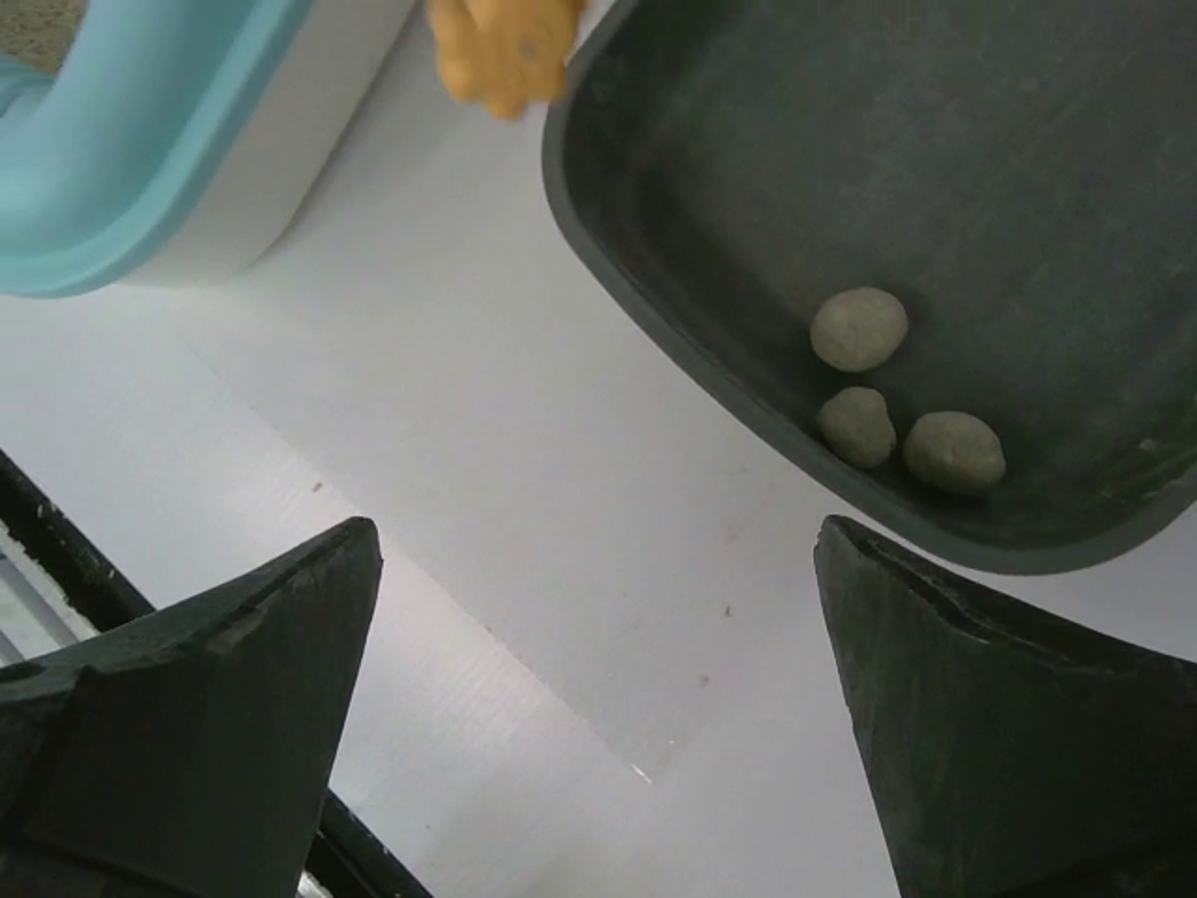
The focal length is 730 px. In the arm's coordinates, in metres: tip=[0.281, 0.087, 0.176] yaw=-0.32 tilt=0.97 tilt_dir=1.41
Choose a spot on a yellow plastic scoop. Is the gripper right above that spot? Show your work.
Yellow plastic scoop: at (500, 47)
Spot straight below the gripper: (683, 512)
Gap right in the picture ~ -0.032 m
Gap up in the picture ~ 0.125 m
Picture right, in the arm's axes = (cos(yaw), sin(yaw)) = (cos(-0.32), sin(-0.32)) = (0.949, -0.315)
Picture up, in the arm's axes = (-sin(yaw), cos(yaw)) = (0.315, 0.949)
Move = gap right * picture right + gap up * picture up = -0.032 * (0.949, -0.315) + 0.125 * (0.315, 0.949) = (0.009, 0.129) m
Goal = tip + move = (0.281, 0.087) + (0.009, 0.129) = (0.290, 0.216) m
Length of the move = sqrt(0.009**2 + 0.129**2) = 0.129 m
Lined up (within 0.02 m)? 0.129 >= 0.02, so no
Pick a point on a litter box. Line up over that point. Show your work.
Litter box: at (163, 159)
Spot straight below the gripper: (683, 512)
Gap right in the picture ~ -0.172 m
Gap up in the picture ~ 0.126 m
Picture right, in the arm's axes = (cos(yaw), sin(yaw)) = (cos(-0.32), sin(-0.32)) = (0.949, -0.315)
Picture up, in the arm's axes = (-sin(yaw), cos(yaw)) = (0.315, 0.949)
Move = gap right * picture right + gap up * picture up = -0.172 * (0.949, -0.315) + 0.126 * (0.315, 0.949) = (-0.124, 0.174) m
Goal = tip + move = (0.281, 0.087) + (-0.124, 0.174) = (0.157, 0.261) m
Length of the move = sqrt((-0.124)**2 + 0.174**2) = 0.214 m
Lined up to begin with (within 0.02 m)? 0.214 >= 0.02, so no
